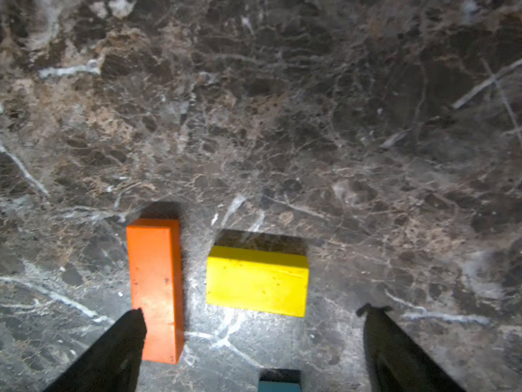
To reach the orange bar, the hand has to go left.
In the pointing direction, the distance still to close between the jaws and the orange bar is 5 cm.
